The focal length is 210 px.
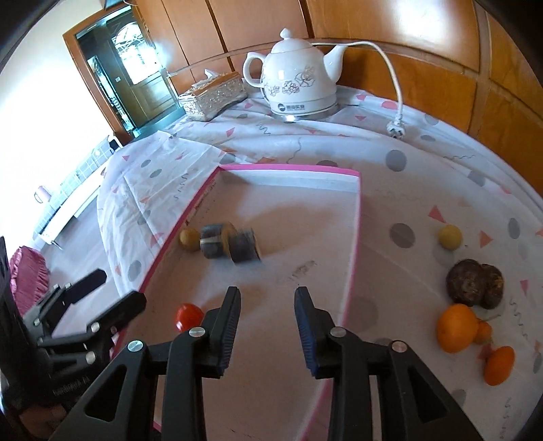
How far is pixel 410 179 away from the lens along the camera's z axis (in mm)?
216

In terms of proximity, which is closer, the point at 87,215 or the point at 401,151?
the point at 401,151

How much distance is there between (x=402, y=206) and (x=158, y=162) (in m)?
0.483

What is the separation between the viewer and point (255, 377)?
5.49 inches

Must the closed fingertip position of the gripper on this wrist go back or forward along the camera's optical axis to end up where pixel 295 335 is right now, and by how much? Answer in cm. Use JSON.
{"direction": "forward", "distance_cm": 2.4}

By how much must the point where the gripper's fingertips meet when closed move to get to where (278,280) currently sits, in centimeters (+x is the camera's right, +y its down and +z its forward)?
(1.0, 0.3, 5.6)

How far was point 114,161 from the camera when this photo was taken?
477 millimetres

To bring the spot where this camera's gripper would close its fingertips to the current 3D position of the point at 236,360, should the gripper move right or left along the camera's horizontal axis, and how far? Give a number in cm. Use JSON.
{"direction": "left", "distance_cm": 2.6}

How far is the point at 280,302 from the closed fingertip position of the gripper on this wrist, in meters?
0.049

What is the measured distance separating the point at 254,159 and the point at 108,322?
0.937 ft

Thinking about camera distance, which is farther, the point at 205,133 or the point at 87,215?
the point at 87,215

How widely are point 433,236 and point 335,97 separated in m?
0.329

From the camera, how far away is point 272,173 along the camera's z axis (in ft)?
0.812

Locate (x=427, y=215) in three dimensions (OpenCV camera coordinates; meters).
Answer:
(0.183, -0.024, 0.185)

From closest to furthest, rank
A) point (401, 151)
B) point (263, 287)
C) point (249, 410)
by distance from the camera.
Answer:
point (249, 410)
point (263, 287)
point (401, 151)

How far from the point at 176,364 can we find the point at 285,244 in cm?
16.0

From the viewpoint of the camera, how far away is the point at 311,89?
11.95 inches

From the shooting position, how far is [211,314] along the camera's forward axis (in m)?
0.093

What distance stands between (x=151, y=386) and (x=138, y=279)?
0.210m

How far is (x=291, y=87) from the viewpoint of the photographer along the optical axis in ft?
1.000

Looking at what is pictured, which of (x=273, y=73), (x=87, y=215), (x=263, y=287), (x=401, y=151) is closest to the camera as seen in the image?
(x=263, y=287)

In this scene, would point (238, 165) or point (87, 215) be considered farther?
point (87, 215)

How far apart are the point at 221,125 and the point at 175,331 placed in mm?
436

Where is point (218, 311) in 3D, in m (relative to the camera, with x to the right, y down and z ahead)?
(-0.023, 0.036, 0.094)

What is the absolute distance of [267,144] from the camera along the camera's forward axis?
32.0 cm

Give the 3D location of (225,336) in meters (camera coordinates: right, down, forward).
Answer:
(-0.017, 0.041, 0.078)

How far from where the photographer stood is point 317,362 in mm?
65
